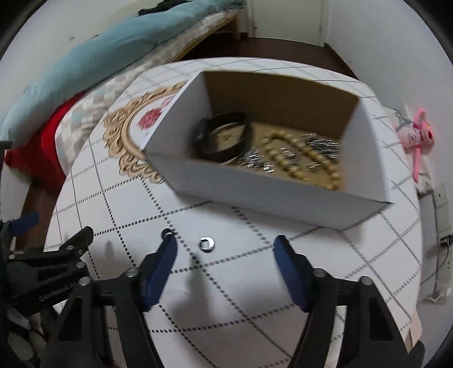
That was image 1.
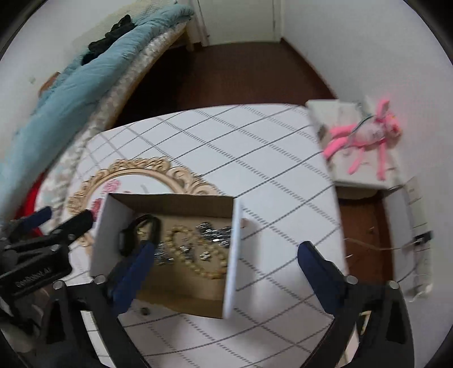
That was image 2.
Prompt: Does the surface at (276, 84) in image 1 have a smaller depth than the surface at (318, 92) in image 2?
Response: yes

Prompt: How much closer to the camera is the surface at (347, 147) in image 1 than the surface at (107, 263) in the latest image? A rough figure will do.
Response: 3 cm

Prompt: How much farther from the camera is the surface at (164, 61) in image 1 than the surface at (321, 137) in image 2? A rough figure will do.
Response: 8 cm

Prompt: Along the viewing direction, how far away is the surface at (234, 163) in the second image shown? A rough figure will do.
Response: ~27 cm

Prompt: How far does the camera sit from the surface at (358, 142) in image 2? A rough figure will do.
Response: ~51 cm

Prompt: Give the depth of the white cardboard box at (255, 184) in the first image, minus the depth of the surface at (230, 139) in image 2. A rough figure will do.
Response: -18 cm

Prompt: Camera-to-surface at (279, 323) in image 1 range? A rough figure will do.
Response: ~11 cm

